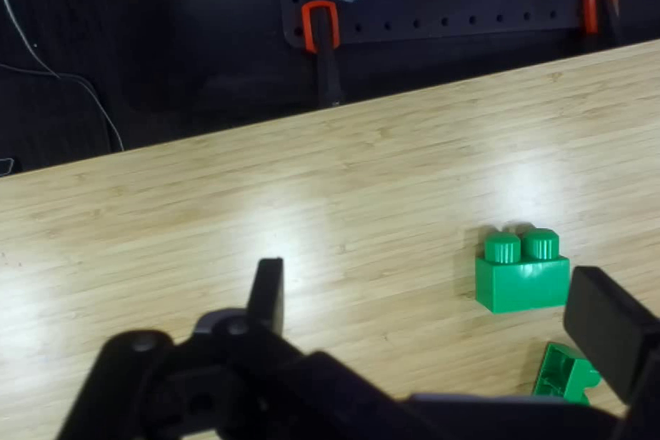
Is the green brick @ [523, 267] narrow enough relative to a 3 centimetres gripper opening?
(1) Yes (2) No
2
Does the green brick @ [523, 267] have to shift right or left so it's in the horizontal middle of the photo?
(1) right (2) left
2
